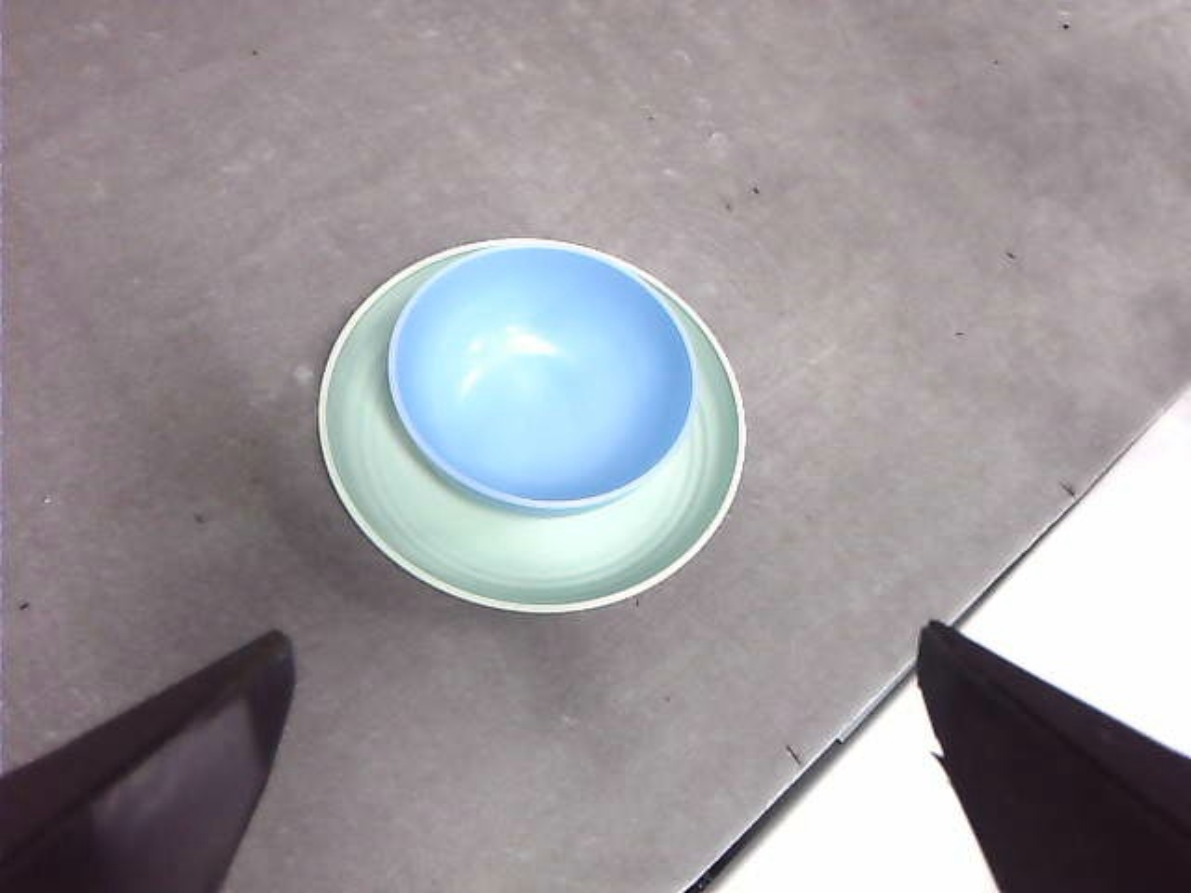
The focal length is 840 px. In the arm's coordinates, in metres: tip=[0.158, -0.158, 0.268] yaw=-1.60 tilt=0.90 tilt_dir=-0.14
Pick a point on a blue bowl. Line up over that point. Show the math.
Blue bowl: pixel (544, 367)
Spot straight below the gripper: (528, 844)
Gap right in the picture ≈ -0.002 m
Gap up in the picture ≈ 0.219 m
Picture right, in the arm's axes = (cos(yaw), sin(yaw)) = (cos(-1.60), sin(-1.60)) = (-0.029, -1.000)
Picture up, in the arm's axes = (-sin(yaw), cos(yaw)) = (1.000, -0.029)
Move = gap right × picture right + gap up × picture up = -0.002 × (-0.029, -1.000) + 0.219 × (1.000, -0.029) = (0.219, -0.004) m
Goal = tip + move = (0.158, -0.158) + (0.219, -0.004) = (0.377, -0.162) m
Distance to move = √(0.219² + (-0.004)²) = 0.219 m
Lined up already (within 0.02 m)? 0.219 ≥ 0.02, so no
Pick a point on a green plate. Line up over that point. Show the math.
Green plate: pixel (486, 553)
Spot straight below the gripper: (528, 844)
Gap right in the picture ≈ -0.024 m
Gap up in the picture ≈ 0.115 m
Picture right, in the arm's axes = (cos(yaw), sin(yaw)) = (cos(-1.60), sin(-1.60)) = (-0.029, -1.000)
Picture up, in the arm's axes = (-sin(yaw), cos(yaw)) = (1.000, -0.029)
Move = gap right × picture right + gap up × picture up = -0.024 × (-0.029, -1.000) + 0.115 × (1.000, -0.029) = (0.116, 0.021) m
Goal = tip + move = (0.158, -0.158) + (0.116, 0.021) = (0.274, -0.137) m
Distance to move = √(0.116² + 0.021²) = 0.118 m
Lined up already (within 0.02 m)? 0.118 ≥ 0.02, so no
